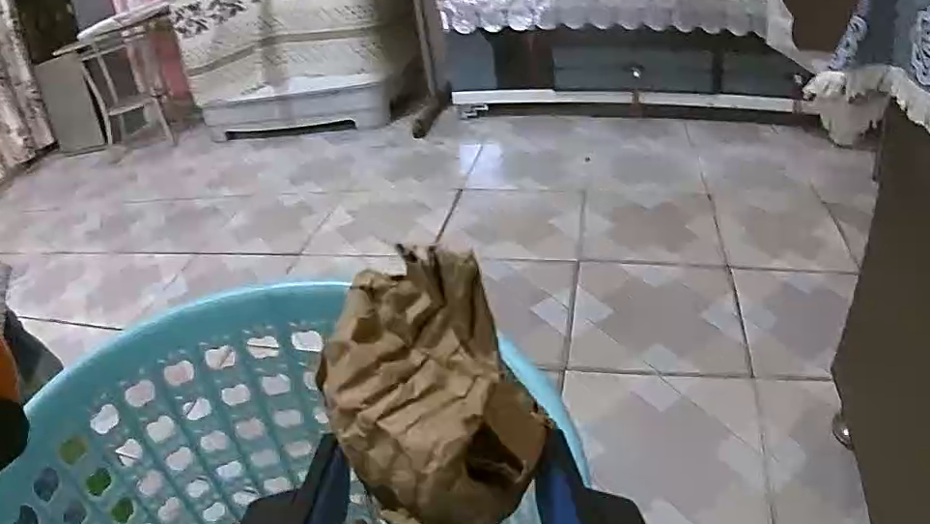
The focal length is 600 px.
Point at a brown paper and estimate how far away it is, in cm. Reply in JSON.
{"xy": [438, 430], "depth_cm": 9.6}
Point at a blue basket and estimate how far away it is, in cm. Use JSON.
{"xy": [197, 413], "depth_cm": 29.6}
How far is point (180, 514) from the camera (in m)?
0.294
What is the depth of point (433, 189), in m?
1.482
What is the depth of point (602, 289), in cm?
106.5
